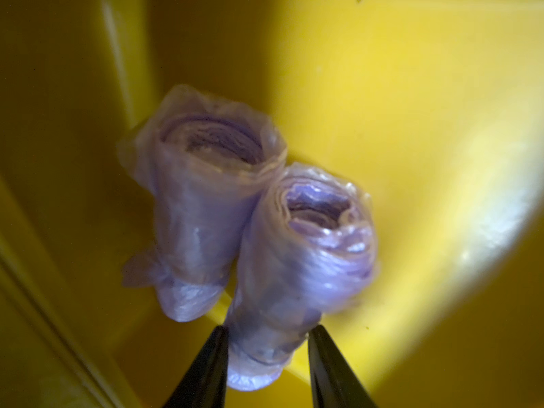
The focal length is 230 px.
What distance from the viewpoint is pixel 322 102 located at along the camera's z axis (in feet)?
0.231

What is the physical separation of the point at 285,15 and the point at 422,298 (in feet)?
0.332

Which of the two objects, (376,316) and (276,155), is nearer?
(276,155)

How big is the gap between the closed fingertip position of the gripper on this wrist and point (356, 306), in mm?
42

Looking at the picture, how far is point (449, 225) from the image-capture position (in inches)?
2.84

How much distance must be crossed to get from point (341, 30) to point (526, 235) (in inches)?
2.87

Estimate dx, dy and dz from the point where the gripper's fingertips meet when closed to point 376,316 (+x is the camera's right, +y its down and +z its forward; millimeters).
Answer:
(48, -6, 6)

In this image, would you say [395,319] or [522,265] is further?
[395,319]

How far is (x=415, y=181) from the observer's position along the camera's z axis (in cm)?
6.9

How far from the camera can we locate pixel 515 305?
0.073 m

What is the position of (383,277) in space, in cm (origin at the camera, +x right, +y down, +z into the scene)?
(4.3, 2.7, 9.0)

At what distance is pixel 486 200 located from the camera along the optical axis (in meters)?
0.065

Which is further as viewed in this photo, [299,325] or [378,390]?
[378,390]

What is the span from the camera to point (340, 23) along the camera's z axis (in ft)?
0.206

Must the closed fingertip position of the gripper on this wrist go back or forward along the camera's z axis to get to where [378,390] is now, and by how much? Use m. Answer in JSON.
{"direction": "forward", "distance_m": 0.025}

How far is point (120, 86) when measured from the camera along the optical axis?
105mm

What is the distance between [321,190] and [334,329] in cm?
7.6

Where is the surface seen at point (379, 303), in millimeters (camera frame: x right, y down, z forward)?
(45, 39, 97)

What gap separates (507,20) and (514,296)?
0.071 m

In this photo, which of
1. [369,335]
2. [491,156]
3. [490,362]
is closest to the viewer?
[491,156]

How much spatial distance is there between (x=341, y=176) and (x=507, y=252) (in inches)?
1.99

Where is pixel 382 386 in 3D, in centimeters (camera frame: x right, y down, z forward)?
(5.6, 8.7, 11.7)

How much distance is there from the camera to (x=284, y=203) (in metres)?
0.072

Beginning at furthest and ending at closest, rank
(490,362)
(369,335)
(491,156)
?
(369,335)
(490,362)
(491,156)

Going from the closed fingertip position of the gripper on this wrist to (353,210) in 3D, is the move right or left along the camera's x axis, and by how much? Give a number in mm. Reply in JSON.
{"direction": "right", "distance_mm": 29}

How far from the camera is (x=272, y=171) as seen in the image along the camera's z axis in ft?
0.245

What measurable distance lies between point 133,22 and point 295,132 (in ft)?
0.263
